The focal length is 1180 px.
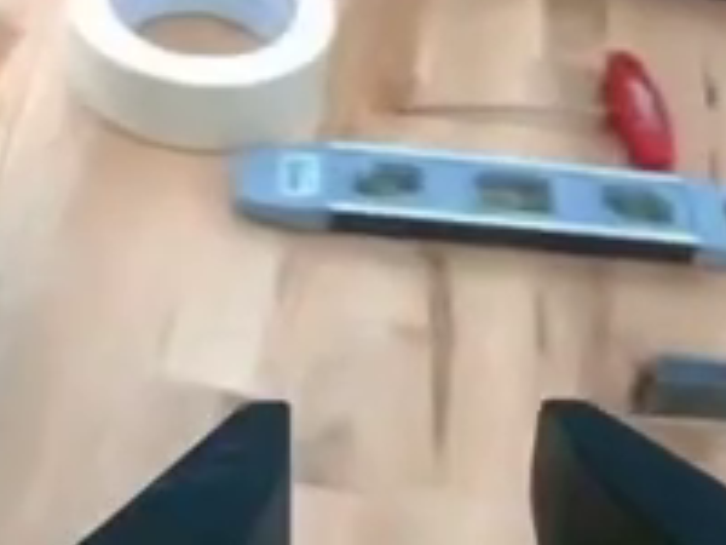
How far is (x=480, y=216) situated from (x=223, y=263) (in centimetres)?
10.6

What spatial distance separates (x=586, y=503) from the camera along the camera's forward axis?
9.2 centimetres

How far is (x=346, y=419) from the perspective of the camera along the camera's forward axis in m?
0.417

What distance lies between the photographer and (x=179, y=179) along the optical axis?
483mm

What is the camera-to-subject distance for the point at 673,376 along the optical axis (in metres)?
0.430

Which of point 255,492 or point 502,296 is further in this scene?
point 502,296

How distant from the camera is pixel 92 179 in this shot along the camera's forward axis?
0.475 m

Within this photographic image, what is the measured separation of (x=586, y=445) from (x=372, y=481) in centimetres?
31.3

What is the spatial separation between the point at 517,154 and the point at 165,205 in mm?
161

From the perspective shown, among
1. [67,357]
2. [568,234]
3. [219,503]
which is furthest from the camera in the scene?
[568,234]

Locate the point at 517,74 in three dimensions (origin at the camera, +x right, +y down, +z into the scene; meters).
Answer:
(0.073, -0.095, 0.568)

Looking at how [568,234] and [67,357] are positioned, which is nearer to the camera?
[67,357]

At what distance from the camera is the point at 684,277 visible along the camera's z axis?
493 mm

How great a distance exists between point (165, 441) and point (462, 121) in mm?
219

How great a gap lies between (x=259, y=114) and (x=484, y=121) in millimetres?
111

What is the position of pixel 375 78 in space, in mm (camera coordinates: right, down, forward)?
(5, -90, 548)

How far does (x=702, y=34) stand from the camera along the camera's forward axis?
61.4 cm

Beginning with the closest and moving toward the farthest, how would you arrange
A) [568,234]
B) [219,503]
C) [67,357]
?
[219,503]
[67,357]
[568,234]

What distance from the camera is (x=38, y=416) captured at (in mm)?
397

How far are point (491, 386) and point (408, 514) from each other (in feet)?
0.215

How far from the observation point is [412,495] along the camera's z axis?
0.401 m

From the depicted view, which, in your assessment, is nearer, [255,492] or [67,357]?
[255,492]

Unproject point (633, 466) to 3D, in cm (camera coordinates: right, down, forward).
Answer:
(2.1, 1.5, 9.1)
